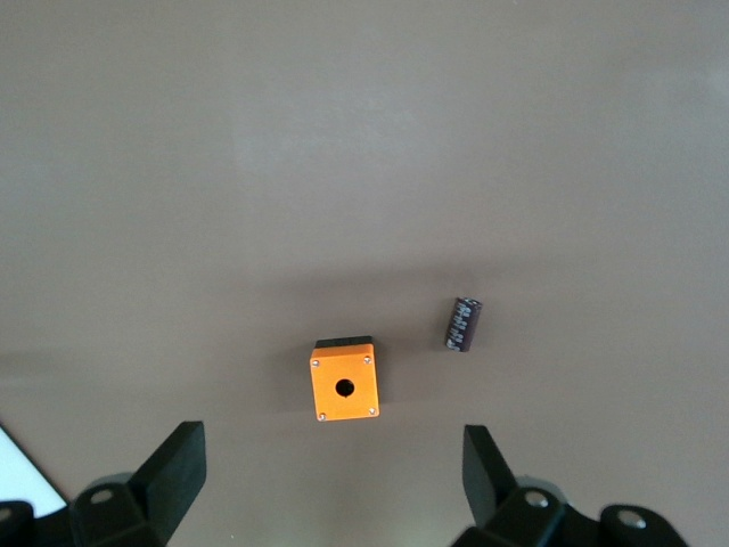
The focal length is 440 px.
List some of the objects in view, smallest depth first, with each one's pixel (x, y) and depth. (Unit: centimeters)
orange box: [343, 370], 49.9 cm
black cylindrical capacitor: [463, 324], 52.9 cm

